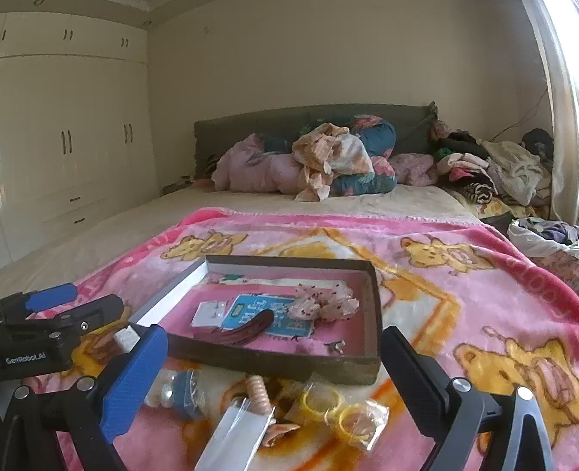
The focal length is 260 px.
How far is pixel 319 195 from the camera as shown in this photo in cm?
116.7

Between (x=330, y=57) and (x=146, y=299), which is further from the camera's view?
(x=330, y=57)

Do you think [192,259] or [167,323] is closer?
[167,323]

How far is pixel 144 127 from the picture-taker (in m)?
2.52

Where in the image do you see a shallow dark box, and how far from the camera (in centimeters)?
(272, 362), 23.1 centimeters

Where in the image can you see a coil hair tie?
(255, 395)

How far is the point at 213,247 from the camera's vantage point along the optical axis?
61.8 centimetres

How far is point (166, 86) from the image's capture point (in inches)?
95.13

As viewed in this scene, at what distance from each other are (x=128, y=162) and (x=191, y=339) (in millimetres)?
2805

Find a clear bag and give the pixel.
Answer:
[233,439]

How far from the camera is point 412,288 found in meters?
0.39

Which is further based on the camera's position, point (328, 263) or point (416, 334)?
point (328, 263)

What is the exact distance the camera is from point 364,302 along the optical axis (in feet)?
1.19

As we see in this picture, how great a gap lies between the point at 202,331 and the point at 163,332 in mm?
230

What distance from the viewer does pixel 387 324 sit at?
31.3 cm

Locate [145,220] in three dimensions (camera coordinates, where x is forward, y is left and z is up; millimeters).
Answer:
(1069, 649, 76)

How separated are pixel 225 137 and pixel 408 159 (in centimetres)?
153.8

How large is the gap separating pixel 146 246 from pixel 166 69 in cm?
277.3

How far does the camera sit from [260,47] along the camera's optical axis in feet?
6.76

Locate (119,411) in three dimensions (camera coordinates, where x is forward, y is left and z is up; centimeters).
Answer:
(5.5, 5.3, -5.4)
